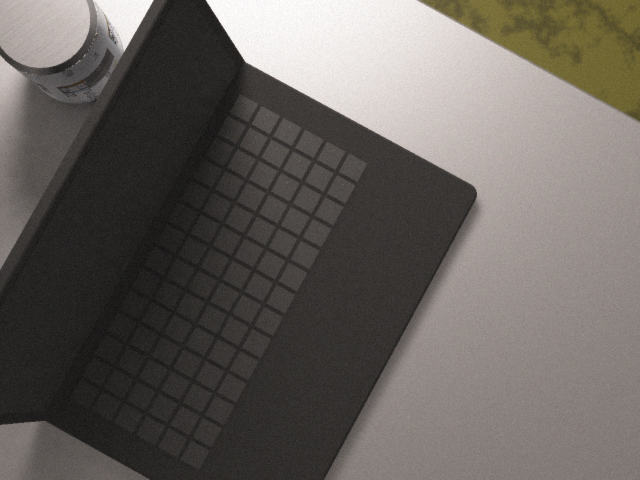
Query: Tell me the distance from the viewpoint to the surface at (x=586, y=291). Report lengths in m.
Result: The surface at (x=586, y=291) sits about 0.834 meters away.
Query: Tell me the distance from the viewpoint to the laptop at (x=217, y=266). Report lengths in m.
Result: Its depth is about 0.822 meters.
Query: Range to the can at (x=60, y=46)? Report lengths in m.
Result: It's 0.734 meters away.
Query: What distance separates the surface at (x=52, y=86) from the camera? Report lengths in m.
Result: That's 0.774 meters.
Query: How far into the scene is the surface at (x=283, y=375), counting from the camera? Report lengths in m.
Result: Estimated at 0.817 meters.
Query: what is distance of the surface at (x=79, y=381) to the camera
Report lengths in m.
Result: That's 0.816 meters.
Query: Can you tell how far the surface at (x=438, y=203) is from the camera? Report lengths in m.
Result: About 0.826 meters.
